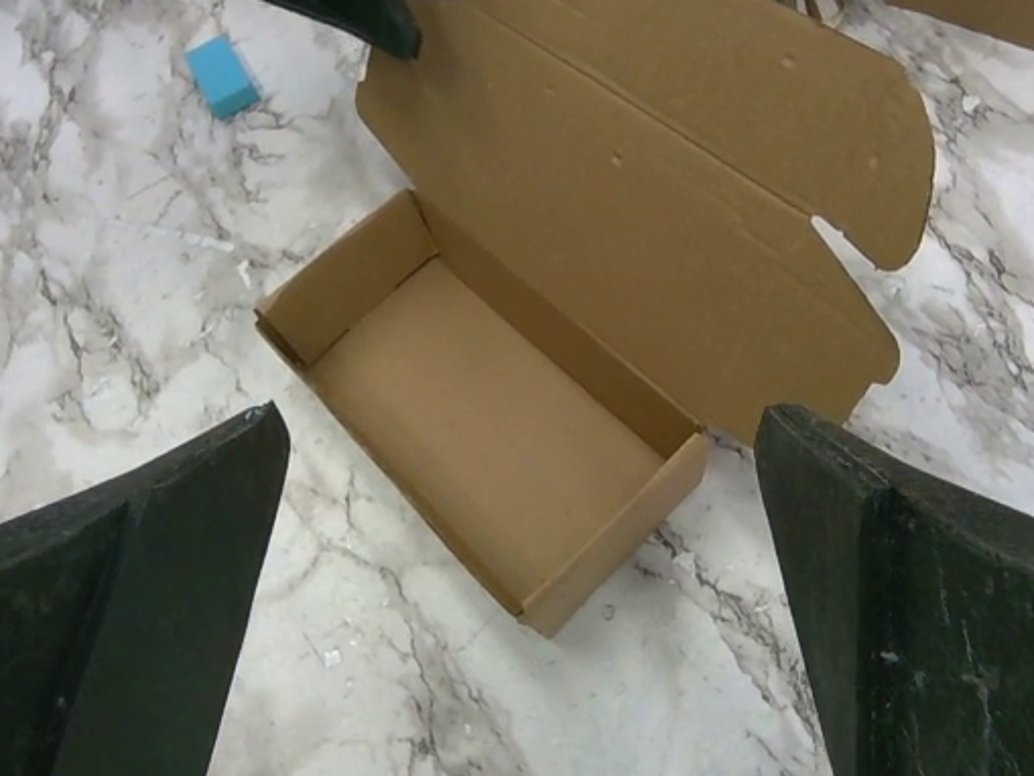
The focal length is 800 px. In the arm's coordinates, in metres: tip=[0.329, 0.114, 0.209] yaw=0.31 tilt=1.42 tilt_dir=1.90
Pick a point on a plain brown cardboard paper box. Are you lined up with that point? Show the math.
Plain brown cardboard paper box: at (600, 281)
Where the gripper would land if lowered vertically: (601, 619)
Gap right in the image ≈ 0.010 m
Gap up in the image ≈ 0.110 m
Image right, in the arm's axes = (cos(yaw), sin(yaw)) = (cos(0.31), sin(0.31)) = (0.952, 0.305)
Image up, in the arm's axes = (-sin(yaw), cos(yaw)) = (-0.305, 0.952)
Move = gap right × image right + gap up × image up = 0.010 × (0.952, 0.305) + 0.110 × (-0.305, 0.952) = (-0.024, 0.108) m
New position = tip + move = (0.329, 0.114) + (-0.024, 0.108) = (0.305, 0.222) m
Length of the move = √((-0.024)² + 0.108²) = 0.111 m
Lined up (within 0.02 m)? 0.111 ≥ 0.02, so no
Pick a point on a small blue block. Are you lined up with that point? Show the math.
Small blue block: at (220, 74)
Where the gripper would land if lowered vertically: (601, 619)
Gap right in the image ≈ -0.221 m
Gap up in the image ≈ 0.327 m
Image right, in the arm's axes = (cos(yaw), sin(yaw)) = (cos(0.31), sin(0.31)) = (0.952, 0.305)
Image up, in the arm's axes = (-sin(yaw), cos(yaw)) = (-0.305, 0.952)
Move = gap right × image right + gap up × image up = -0.221 × (0.952, 0.305) + 0.327 × (-0.305, 0.952) = (-0.310, 0.244) m
New position = tip + move = (0.329, 0.114) + (-0.310, 0.244) = (0.019, 0.358) m
Length of the move = √((-0.310)² + 0.244²) = 0.395 m
Lined up (within 0.02 m)? 0.395 ≥ 0.02, so no
